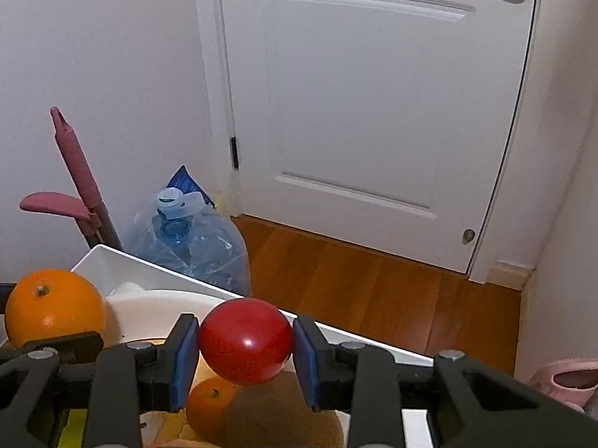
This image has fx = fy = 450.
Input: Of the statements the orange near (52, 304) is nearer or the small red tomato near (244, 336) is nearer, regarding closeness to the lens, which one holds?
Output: the small red tomato is nearer
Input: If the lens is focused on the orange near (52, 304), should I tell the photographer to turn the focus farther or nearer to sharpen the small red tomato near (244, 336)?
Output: nearer
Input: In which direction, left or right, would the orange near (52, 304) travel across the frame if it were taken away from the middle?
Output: left
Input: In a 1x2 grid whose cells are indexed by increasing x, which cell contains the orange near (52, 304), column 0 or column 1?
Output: column 0
